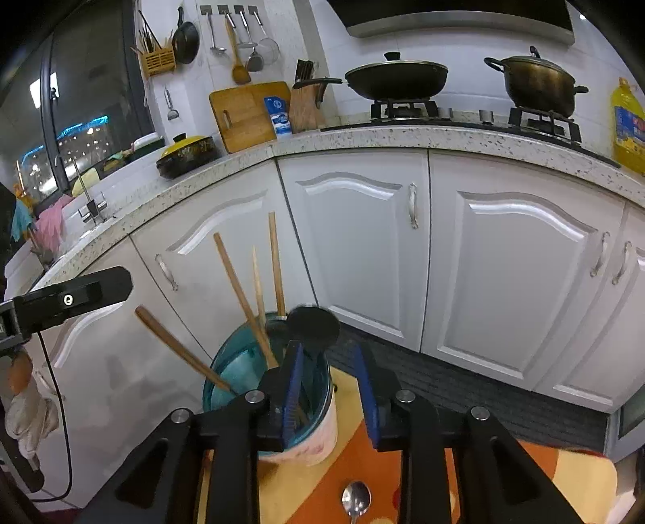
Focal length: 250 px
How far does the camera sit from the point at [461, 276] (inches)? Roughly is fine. 21
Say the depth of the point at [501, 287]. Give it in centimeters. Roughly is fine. 47
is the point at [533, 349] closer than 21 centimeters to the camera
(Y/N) N.
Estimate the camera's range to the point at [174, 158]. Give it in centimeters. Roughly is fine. 68
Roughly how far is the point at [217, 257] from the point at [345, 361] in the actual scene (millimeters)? 590
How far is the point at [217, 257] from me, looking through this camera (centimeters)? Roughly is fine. 62
